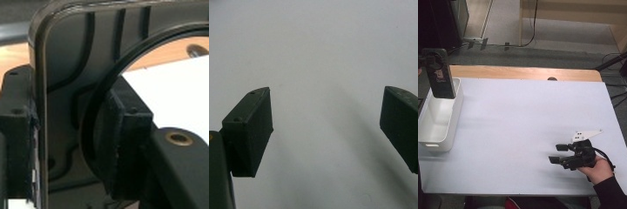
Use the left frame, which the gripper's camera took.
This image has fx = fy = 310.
How far is the spot at pixel (17, 9) from where the picture was taken, in centimeters? Digits only.
=> 146.6
Is the spot at pixel (0, 17) in excess of 70 centimetres from the lens?
=> yes
How far does the camera sit from the spot at pixel (54, 112), in centimeters? Digits only.
=> 8.2
Tell me the distance between the spot at pixel (115, 45) and the spot at pixel (21, 6). Give it in centimeters. Digits only.
=> 154.2
Determine whether the spot at pixel (75, 78) is positioned at a distance of less than 4 centimetres from the camera.
=> no
